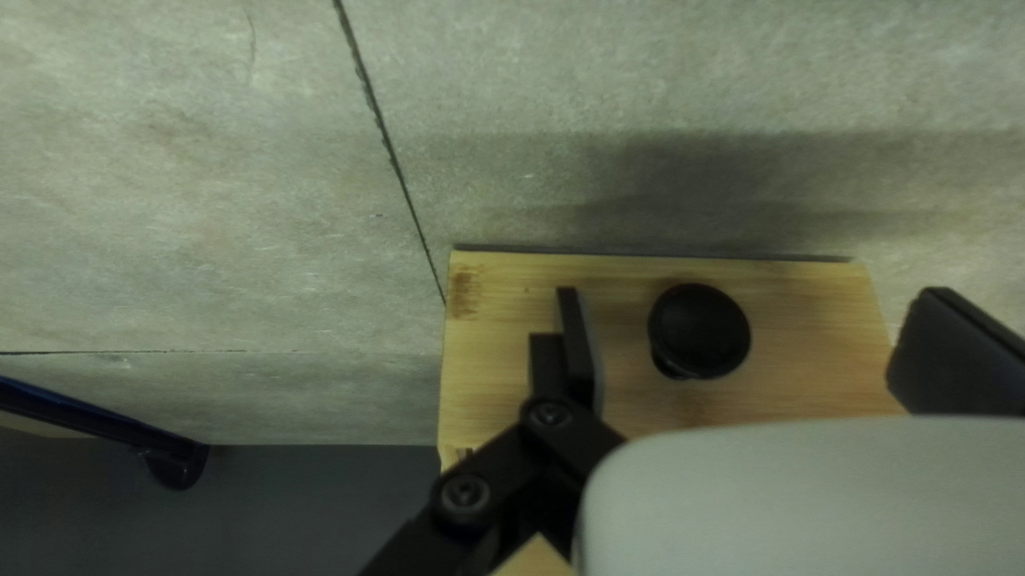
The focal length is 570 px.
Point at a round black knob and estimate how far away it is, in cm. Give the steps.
Pixel: (699, 330)
Edges: (648, 332), (749, 329)
Apparent span = √((749 - 648)² + (332 - 329)²) = 101 px
True span ≈ 3.3 cm
Distance = focal length · true span / apparent span = 570 · 3.3 / 101 = 18.6 cm
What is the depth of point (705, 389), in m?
0.195
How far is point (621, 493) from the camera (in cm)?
7.4
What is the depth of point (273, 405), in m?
0.445
